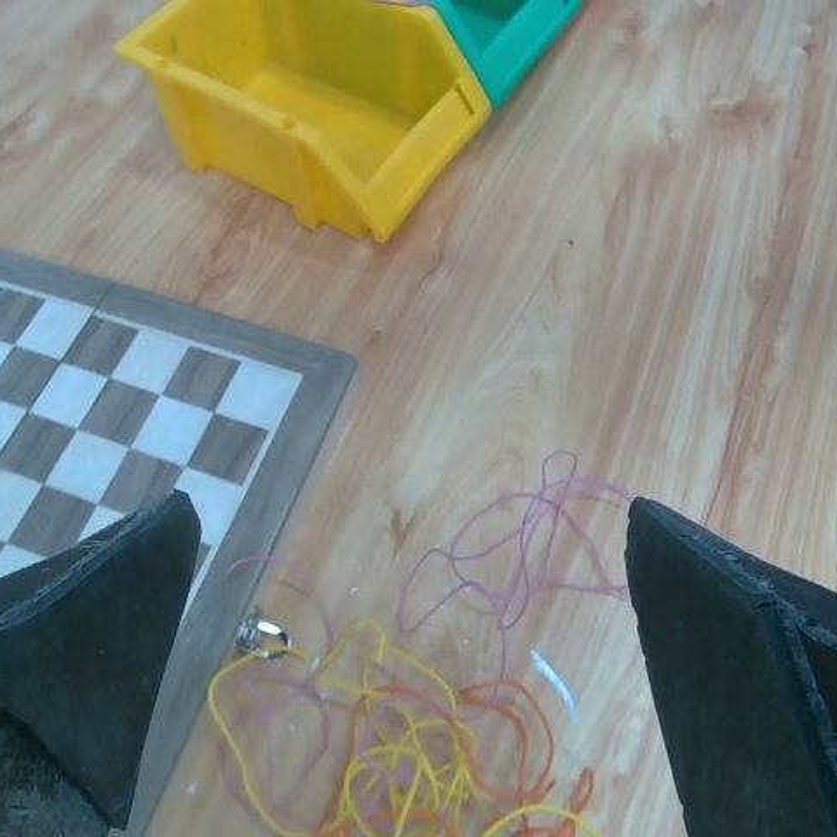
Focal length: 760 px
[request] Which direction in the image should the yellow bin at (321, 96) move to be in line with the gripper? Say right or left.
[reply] right
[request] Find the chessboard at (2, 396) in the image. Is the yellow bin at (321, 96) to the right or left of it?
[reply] right
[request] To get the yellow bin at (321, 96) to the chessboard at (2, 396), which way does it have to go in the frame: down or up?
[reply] down
